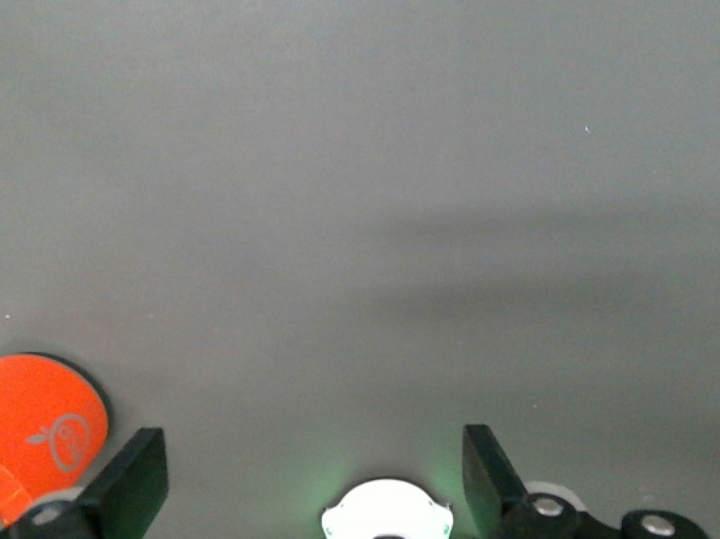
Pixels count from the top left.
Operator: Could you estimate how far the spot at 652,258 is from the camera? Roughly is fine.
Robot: About 23 in.
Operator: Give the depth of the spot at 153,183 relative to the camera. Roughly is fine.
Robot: About 22 in.
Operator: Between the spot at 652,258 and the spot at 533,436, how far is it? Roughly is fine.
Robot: About 11 in.
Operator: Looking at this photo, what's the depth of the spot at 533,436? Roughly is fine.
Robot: About 27 in.
